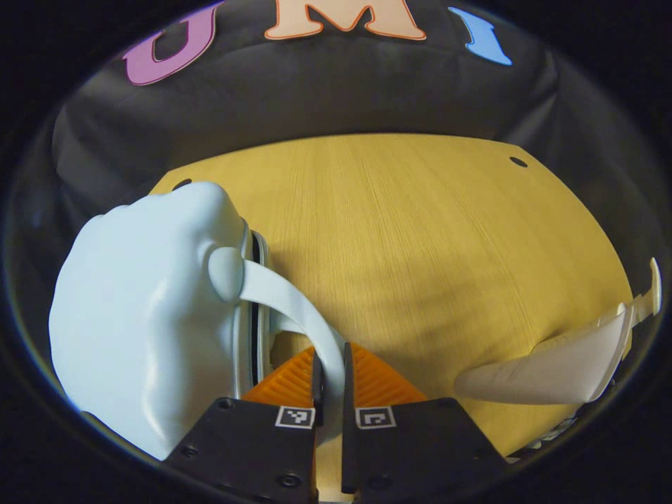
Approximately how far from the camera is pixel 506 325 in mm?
219

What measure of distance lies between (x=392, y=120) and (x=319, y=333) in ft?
1.847

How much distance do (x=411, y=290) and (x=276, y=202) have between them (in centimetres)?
28.0

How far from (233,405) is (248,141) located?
1.952 ft

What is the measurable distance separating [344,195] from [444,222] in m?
0.176

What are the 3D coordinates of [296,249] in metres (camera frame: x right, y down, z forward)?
(-0.057, -0.004, 0.317)

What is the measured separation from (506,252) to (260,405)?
38.1 cm

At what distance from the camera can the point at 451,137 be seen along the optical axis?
0.498m

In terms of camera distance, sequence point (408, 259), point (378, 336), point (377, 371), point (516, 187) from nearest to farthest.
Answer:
1. point (377, 371)
2. point (378, 336)
3. point (408, 259)
4. point (516, 187)

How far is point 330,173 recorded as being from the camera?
420mm

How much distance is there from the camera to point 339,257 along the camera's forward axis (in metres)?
0.303

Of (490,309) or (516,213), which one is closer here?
(490,309)

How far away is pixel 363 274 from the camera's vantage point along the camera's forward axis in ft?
0.938

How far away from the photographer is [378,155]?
449mm

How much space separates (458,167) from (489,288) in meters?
0.324

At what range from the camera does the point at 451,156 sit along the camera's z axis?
444 millimetres

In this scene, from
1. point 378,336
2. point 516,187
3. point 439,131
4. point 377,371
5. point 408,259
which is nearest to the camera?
point 377,371

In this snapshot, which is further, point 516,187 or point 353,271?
point 516,187

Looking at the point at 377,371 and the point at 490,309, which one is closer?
the point at 377,371

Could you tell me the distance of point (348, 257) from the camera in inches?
11.88

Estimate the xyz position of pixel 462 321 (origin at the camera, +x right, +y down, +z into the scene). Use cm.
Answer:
(15.7, 9.7, 23.4)

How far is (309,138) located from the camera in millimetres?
514

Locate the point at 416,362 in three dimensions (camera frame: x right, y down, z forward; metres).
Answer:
(0.091, 0.142, 0.212)
